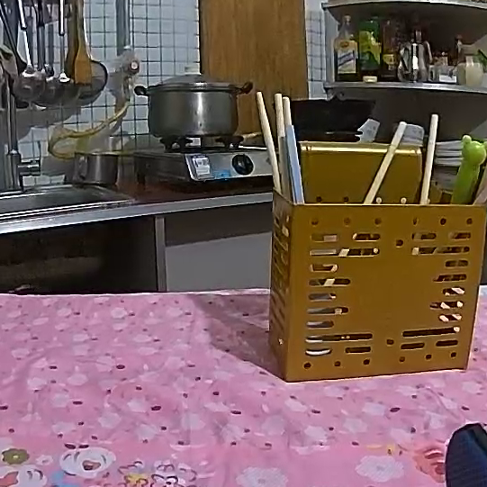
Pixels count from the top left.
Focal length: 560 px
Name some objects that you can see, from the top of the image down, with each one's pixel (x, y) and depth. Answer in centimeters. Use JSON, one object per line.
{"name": "silver cooking pot", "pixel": [190, 105], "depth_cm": 138.9}
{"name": "gas stove", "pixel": [157, 164], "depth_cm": 142.6}
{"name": "silver cooking pot", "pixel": [95, 168], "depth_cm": 152.4}

